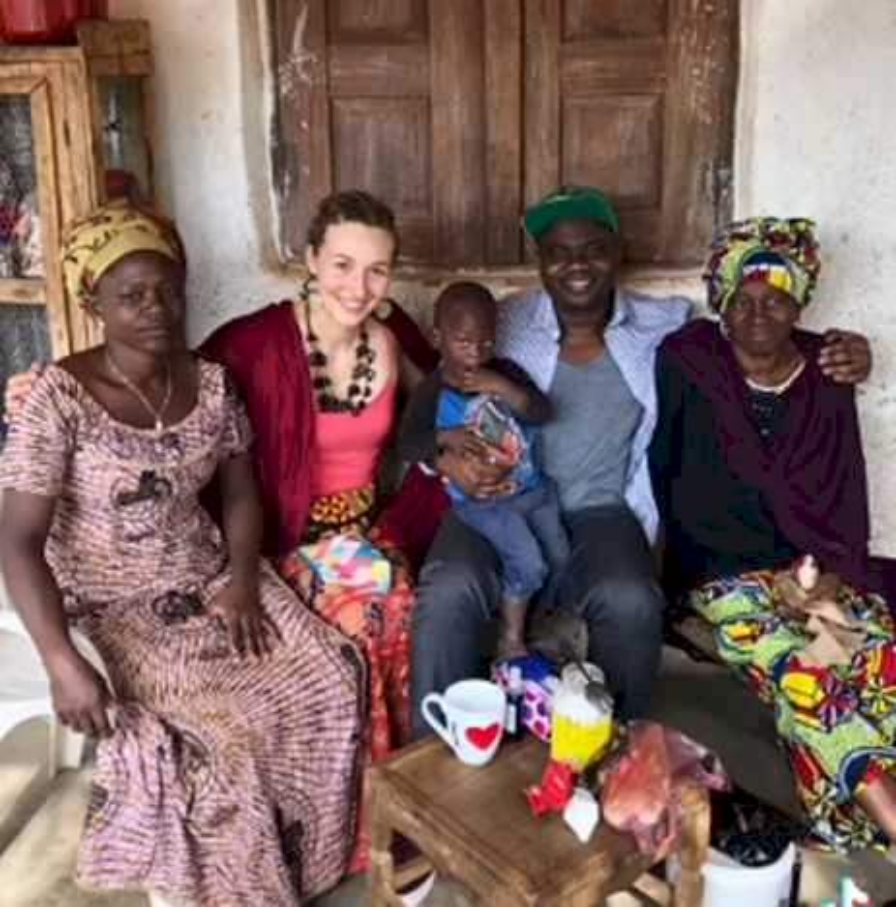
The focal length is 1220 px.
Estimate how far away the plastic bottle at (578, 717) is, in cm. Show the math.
Edges: (585, 661), (580, 773)
Real span ~ 15.9 cm
Span in pixels = sqrt((585 - 580)**2 + (773 - 661)**2) = 112 px
Distance from the camera = focal length * real span / span in pixels = 1220 * 15.9 / 112 = 173.2 cm
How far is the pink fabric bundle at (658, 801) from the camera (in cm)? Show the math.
Edges: (691, 739), (615, 829)
Real span ~ 16.5 cm
Span in pixels = sqrt((691 - 615)**2 + (829 - 739)**2) = 118 px
Distance from the camera = focal length * real span / span in pixels = 1220 * 16.5 / 118 = 170.6 cm
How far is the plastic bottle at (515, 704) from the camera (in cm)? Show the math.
Edges: (514, 664), (513, 735)
Real span ~ 11.1 cm
Span in pixels = sqrt((514 - 513)**2 + (735 - 664)**2) = 71 px
Distance from the camera = focal length * real span / span in pixels = 1220 * 11.1 / 71 = 190.7 cm
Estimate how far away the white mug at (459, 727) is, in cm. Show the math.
Edges: (472, 678), (472, 766)
Real span ~ 12.9 cm
Span in pixels = 766 - 678 = 88 px
Distance from the camera = focal length * real span / span in pixels = 1220 * 12.9 / 88 = 178.8 cm
